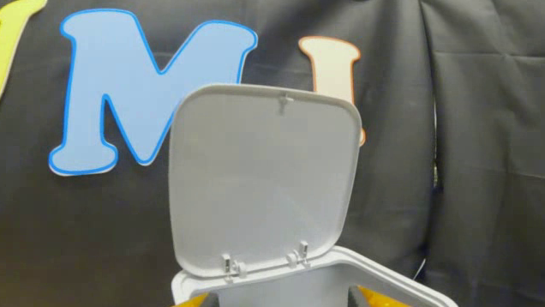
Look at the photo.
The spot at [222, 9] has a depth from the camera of 57.5 centimetres.
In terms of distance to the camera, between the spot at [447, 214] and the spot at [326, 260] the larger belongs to the spot at [447, 214].
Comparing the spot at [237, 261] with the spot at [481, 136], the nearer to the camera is the spot at [237, 261].
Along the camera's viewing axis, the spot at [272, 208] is 32.1 centimetres out.
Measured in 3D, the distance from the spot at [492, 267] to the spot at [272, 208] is 82.0 centimetres.
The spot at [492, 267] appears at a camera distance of 59.0 centimetres.
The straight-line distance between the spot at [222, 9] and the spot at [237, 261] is 61.7 centimetres.
